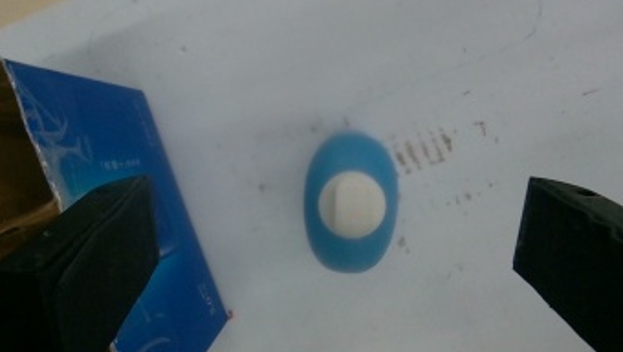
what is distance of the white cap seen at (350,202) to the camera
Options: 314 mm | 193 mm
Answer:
193 mm
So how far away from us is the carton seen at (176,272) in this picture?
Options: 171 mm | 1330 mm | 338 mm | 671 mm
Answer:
338 mm
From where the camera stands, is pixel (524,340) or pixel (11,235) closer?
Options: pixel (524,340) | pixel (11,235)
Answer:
pixel (11,235)
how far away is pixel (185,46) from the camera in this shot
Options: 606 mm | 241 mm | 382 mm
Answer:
382 mm
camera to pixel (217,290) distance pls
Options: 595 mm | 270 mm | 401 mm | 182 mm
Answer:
401 mm
